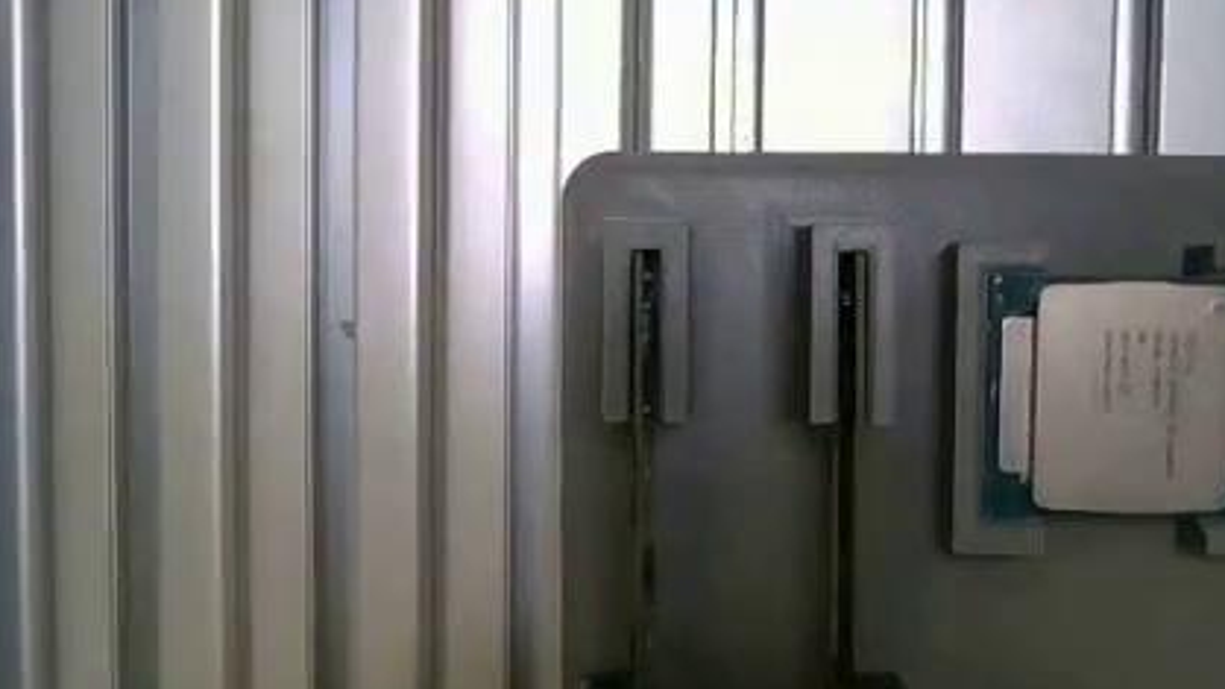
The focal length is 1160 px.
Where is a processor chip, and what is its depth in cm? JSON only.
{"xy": [1135, 385], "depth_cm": 20.8}
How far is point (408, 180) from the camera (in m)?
0.23
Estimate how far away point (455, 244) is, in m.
0.23
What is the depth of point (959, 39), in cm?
22.9
